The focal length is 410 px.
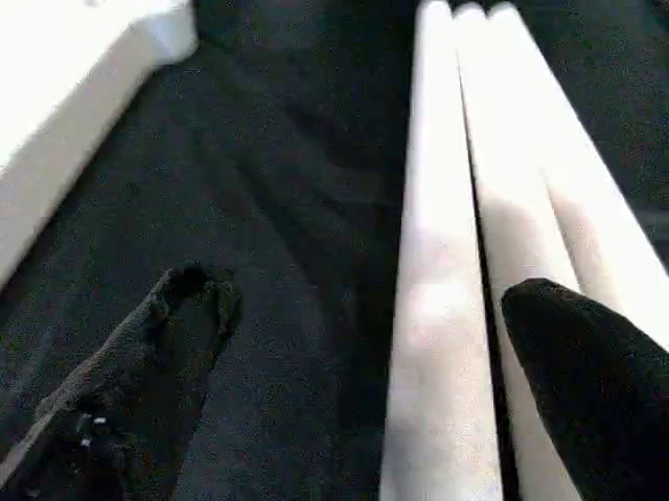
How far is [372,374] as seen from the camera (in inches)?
6.46

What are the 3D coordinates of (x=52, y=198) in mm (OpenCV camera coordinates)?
(-133, -26, 196)

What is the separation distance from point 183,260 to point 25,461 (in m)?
0.138

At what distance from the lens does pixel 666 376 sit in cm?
6.1

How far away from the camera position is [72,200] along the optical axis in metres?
0.201

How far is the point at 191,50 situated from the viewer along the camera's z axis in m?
0.282

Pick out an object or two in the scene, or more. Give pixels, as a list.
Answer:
- loose legs [460,240]

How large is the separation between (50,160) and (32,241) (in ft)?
0.131

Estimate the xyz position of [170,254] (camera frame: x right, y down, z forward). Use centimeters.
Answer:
(-7.3, 0.0, 18.8)

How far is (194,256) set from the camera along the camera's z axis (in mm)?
188

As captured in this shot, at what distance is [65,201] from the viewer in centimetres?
20.1

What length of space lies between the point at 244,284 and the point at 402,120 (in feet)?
0.466

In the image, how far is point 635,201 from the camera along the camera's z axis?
21.6cm

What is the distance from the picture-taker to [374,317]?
0.177 metres

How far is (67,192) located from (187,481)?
0.150 meters
